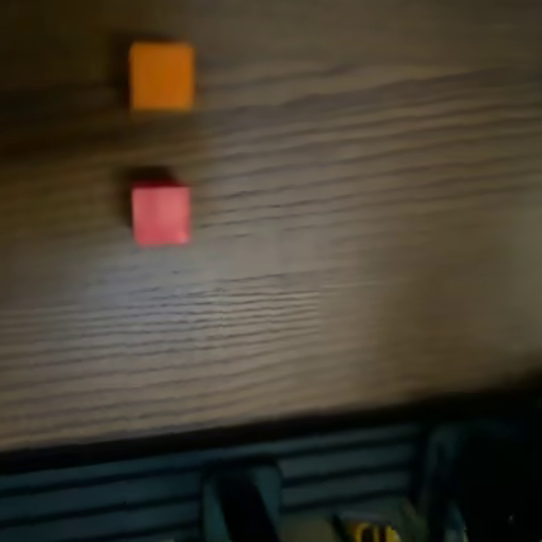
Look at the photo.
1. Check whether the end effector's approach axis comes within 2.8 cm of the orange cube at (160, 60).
No
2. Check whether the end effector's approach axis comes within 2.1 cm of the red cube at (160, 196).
No
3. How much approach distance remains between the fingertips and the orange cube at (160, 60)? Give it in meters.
0.147 m
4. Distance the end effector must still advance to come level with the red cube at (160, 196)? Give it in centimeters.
13.9 cm
